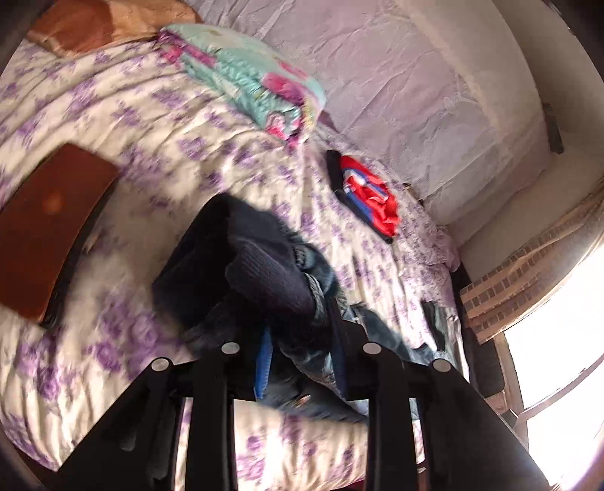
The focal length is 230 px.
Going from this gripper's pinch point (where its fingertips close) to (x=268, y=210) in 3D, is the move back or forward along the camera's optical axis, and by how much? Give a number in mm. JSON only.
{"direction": "forward", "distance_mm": 165}

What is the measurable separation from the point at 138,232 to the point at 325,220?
33.5cm

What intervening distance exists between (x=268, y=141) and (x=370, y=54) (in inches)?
23.21

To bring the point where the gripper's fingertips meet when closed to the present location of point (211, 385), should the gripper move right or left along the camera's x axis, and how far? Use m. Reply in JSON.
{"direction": "left", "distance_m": 0.027}

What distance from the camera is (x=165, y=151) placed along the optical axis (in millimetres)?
217

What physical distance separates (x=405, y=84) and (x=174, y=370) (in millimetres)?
965

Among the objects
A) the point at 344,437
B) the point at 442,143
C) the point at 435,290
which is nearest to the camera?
the point at 344,437

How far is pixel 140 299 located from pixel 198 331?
0.049m

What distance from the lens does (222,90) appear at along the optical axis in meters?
0.375

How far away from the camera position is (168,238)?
0.172 metres

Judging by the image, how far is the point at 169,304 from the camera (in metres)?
0.137

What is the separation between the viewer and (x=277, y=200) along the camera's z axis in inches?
12.43

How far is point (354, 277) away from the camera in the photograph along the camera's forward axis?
0.399 m

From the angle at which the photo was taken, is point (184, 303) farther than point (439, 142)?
No

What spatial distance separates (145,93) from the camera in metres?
0.220

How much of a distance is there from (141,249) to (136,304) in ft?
0.145

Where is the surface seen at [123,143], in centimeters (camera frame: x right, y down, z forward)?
(-18.7, -11.1, 17.4)

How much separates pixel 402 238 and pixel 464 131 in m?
0.548

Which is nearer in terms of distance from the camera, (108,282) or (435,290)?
(108,282)

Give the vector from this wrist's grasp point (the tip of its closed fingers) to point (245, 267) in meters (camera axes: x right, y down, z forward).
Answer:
(-0.022, -0.027, -0.036)

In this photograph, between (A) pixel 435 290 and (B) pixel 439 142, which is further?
(A) pixel 435 290

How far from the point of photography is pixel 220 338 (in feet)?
0.423

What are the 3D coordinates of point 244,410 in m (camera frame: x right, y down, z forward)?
(-0.040, 0.118, 0.135)

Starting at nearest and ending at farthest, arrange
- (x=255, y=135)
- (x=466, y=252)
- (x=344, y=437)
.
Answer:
(x=344, y=437), (x=255, y=135), (x=466, y=252)

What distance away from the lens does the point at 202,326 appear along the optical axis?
13.1cm

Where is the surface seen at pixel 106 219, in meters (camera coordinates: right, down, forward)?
(-0.153, -0.022, 0.135)

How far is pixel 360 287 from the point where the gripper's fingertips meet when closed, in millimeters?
284
